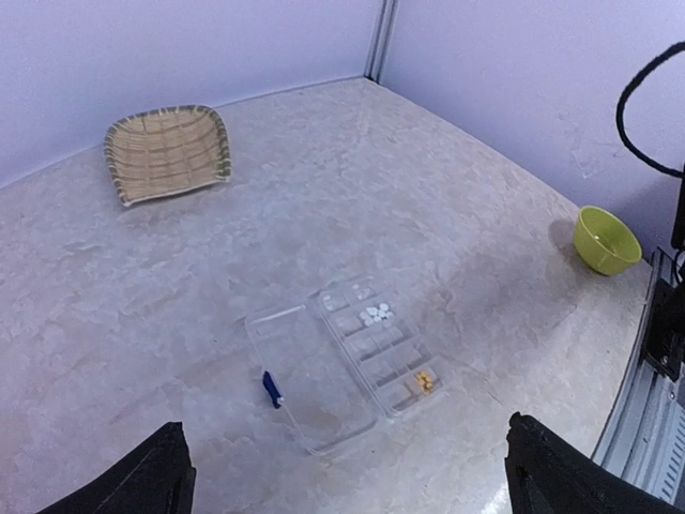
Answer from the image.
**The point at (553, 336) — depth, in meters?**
0.359 m

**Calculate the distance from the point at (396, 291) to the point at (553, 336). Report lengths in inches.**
7.2 in

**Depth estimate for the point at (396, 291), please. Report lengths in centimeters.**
37.0 cm

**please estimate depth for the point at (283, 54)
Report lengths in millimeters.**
643 mm

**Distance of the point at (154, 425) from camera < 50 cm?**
yes

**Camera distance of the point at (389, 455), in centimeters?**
25.7 cm

